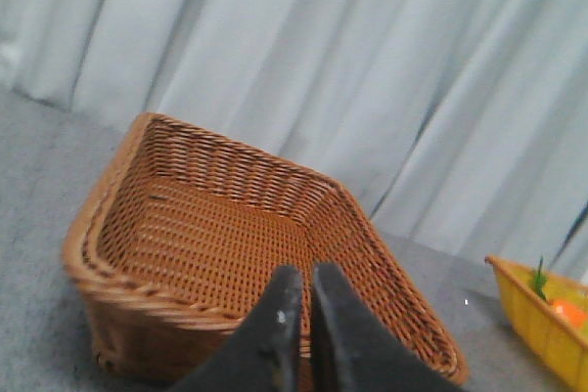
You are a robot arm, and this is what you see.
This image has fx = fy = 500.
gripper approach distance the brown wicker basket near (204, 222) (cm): 32.8
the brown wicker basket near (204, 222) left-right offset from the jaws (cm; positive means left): 8.9
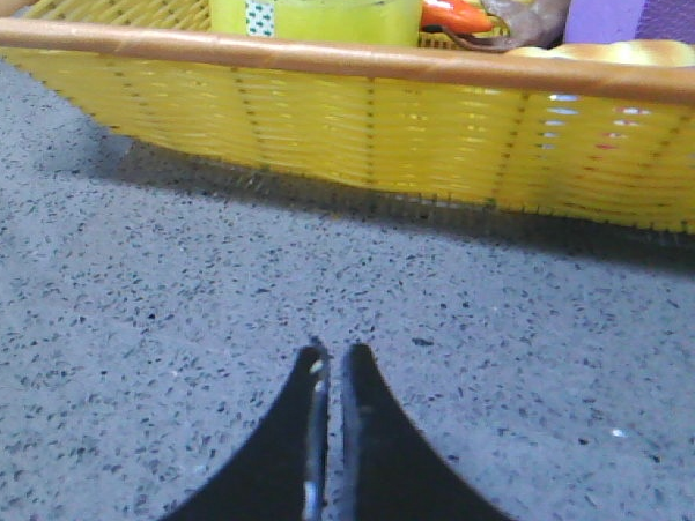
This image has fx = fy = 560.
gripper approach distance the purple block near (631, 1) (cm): 19.8
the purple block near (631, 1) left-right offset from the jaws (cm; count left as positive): -14.9
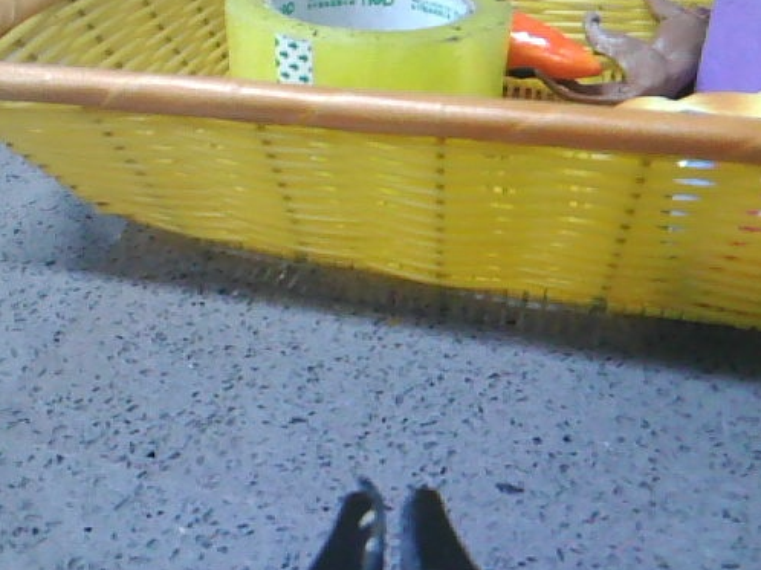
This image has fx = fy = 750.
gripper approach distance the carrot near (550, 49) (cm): 26.3
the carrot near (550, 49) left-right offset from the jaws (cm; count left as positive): -7.8
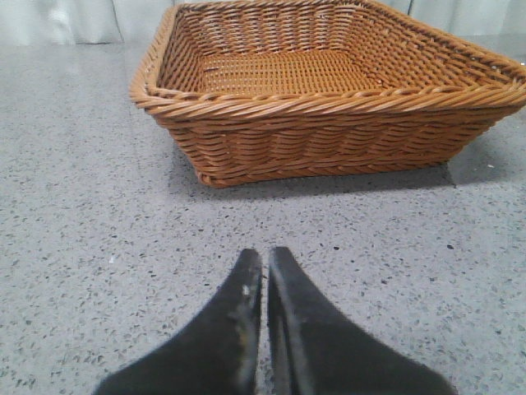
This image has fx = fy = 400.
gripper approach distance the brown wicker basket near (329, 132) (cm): 12.3
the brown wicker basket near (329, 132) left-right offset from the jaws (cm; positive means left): -3.9
